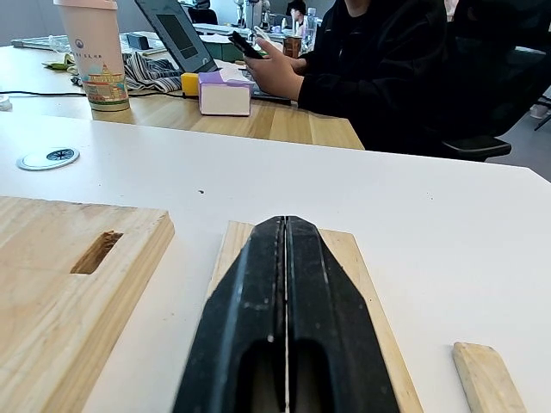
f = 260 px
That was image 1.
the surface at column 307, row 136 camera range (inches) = 20.0
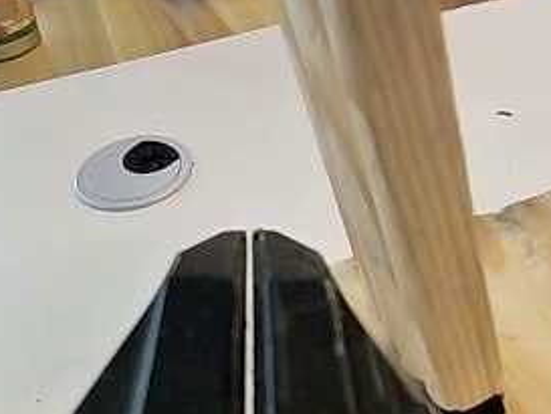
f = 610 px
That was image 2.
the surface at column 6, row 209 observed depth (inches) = 11.0
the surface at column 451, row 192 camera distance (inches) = 4.9
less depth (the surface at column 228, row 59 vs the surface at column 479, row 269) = surface at column 479, row 269
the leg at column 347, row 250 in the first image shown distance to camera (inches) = 8.4
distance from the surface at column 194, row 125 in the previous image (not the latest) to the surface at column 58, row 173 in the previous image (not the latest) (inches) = 9.9
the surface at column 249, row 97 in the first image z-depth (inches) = 21.7
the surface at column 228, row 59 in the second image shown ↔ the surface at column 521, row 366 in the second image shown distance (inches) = 10.1
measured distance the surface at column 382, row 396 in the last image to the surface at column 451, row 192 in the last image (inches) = 2.7
